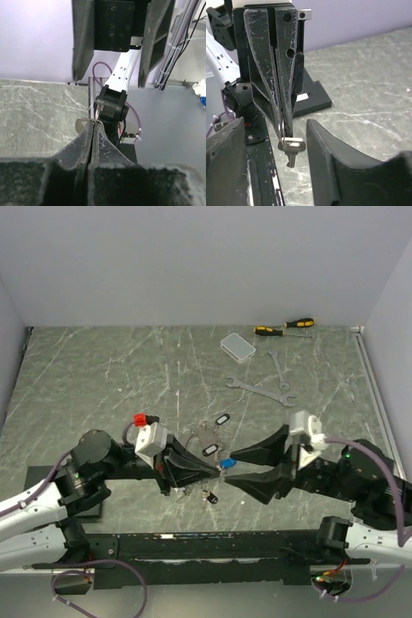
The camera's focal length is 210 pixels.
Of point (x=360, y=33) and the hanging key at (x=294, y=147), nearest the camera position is the hanging key at (x=294, y=147).
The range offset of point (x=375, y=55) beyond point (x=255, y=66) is 0.592 meters.
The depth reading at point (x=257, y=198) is 0.457 meters.
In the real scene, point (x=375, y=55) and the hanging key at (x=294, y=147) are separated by 0.699 meters, point to point.
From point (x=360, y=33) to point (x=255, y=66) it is 0.791 meters.
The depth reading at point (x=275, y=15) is 0.192 meters.
